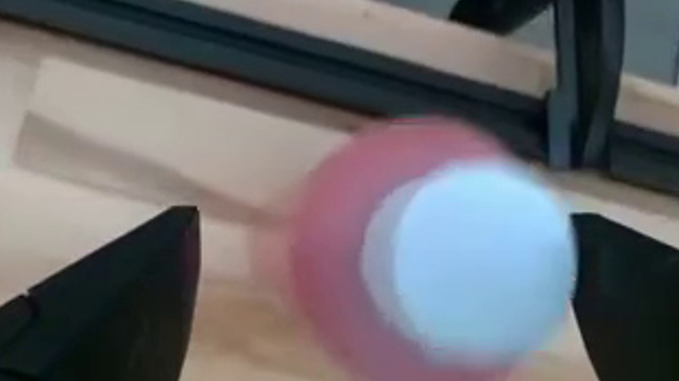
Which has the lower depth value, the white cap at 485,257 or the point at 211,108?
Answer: the white cap at 485,257
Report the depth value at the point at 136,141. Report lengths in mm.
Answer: about 254 millimetres
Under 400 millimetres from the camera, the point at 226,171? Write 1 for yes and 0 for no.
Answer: 1
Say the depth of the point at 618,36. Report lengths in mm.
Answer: about 240 millimetres
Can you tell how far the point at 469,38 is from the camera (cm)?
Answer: about 27.3 centimetres
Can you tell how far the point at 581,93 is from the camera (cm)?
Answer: about 25.2 centimetres
